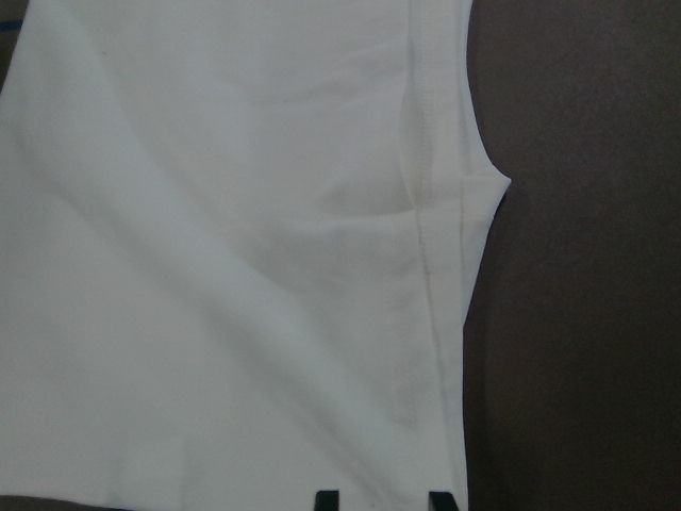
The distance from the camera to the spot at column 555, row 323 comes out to 22 cm.
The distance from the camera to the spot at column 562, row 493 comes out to 20 cm.
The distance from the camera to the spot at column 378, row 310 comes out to 24 cm.
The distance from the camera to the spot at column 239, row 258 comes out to 27 cm.
